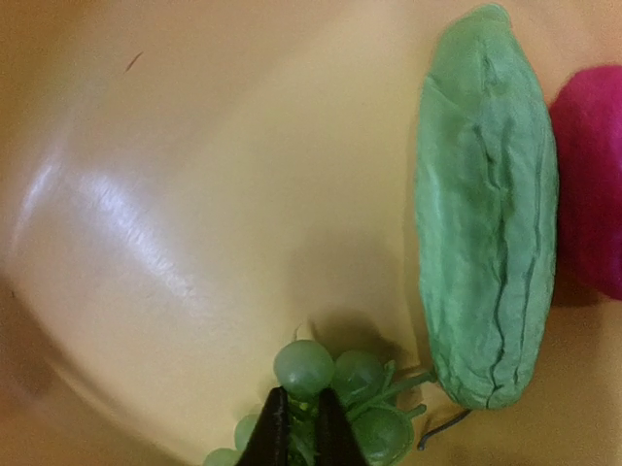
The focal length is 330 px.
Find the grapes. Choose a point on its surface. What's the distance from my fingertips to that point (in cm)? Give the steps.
Where the fingertips would meet: at (303, 402), depth ≈ 9.4 cm
Grapes: at (309, 367), depth ≈ 9.3 cm
Ahead = object depth − fingertip depth = 9.3 − 9.4 = -0.1 cm
Right of the fingertips ≈ 0.2 cm
Down from the fingertips ≈ -1.3 cm
Distance = √(ahead² + right² + down²) = √((-0.1)² + 0.2² + (-1.3)²) = 1.3 cm
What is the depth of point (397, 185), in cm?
9.9
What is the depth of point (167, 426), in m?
0.124
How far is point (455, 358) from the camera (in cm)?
8.4
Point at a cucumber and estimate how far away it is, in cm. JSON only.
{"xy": [491, 194], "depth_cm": 6.5}
